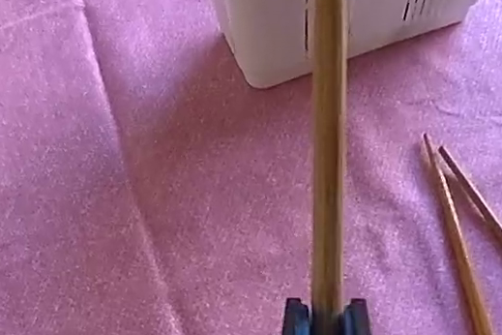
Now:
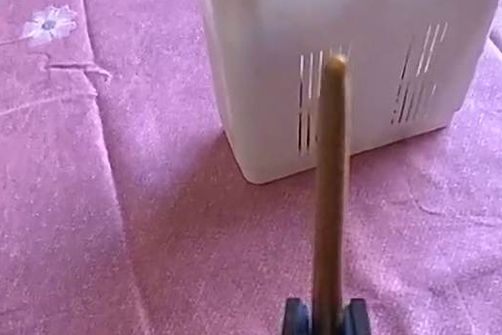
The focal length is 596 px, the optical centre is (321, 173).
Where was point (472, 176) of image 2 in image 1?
[491, 74]
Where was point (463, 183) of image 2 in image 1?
[482, 81]
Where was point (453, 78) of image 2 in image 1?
out of view
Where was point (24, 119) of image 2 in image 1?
[8, 39]
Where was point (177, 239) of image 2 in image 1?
[178, 153]
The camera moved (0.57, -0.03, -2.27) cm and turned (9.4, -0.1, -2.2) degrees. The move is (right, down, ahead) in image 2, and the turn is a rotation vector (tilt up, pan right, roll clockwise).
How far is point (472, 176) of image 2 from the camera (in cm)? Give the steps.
Same point in image 1: (491, 74)
Lens distortion: too large to triangulate
Estimated depth: about 33.2 cm
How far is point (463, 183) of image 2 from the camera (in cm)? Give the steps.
Same point in image 1: (482, 81)
Lens distortion: too large to triangulate
Estimated depth: about 33.0 cm
